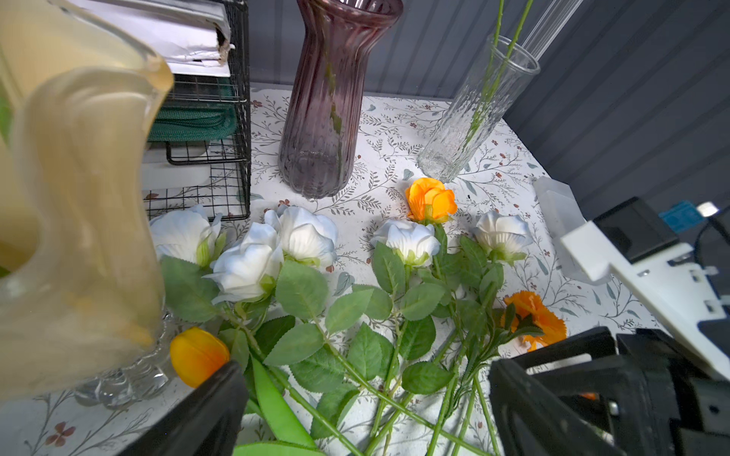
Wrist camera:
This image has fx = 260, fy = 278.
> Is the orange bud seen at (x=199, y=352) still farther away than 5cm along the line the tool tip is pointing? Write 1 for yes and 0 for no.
1
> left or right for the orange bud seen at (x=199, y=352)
Going by the photo, left.
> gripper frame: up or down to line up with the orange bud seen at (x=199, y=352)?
You'd move down.
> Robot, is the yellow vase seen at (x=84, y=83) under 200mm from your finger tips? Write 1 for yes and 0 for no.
1
